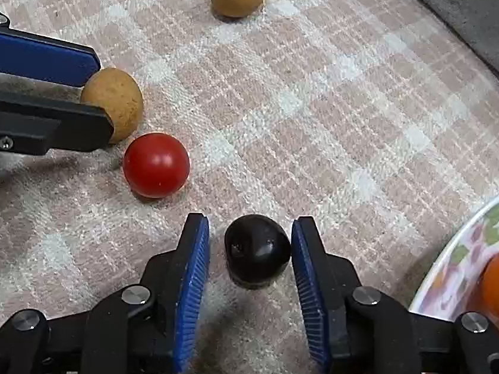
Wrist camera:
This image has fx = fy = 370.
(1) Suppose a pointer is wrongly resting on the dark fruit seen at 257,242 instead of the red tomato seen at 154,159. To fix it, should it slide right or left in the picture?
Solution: Left
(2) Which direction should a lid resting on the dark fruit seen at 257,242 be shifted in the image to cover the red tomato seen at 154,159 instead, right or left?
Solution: Left
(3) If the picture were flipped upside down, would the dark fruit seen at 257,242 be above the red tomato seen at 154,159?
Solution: Yes
